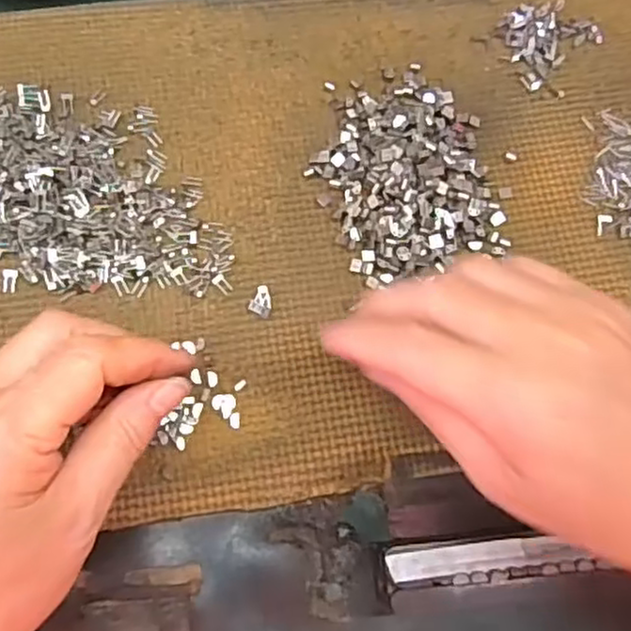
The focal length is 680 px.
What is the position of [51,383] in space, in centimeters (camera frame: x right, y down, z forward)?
(-8.4, 2.1, 21.1)

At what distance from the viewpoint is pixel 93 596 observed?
11.56 inches

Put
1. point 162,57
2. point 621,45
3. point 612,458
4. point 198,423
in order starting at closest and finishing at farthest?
point 612,458
point 198,423
point 162,57
point 621,45

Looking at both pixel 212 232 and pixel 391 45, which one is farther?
pixel 391 45

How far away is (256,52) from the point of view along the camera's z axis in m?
0.35

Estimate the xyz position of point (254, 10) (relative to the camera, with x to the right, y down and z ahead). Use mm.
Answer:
(-34, -167, 356)

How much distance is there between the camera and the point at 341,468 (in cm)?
31.2

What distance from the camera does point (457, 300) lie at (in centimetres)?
24.0

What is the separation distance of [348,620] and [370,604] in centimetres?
1.1

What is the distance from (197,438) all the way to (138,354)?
8.4 cm

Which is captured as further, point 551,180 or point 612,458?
point 551,180

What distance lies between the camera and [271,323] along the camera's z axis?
0.32 m

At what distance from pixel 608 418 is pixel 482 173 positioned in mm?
169

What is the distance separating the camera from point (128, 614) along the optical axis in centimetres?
29.1

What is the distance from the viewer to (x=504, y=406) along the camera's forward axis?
21.9 centimetres

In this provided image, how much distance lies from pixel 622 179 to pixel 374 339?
0.19m

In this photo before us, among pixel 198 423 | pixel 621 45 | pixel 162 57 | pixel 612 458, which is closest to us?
pixel 612 458

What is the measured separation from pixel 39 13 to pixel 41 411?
0.24 m

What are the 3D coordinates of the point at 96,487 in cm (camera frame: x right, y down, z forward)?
(-7.3, 5.7, 22.6)

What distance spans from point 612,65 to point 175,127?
24.0cm

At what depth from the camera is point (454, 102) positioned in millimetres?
359

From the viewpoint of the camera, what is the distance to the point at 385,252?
33.3 cm

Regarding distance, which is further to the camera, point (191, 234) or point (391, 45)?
point (391, 45)
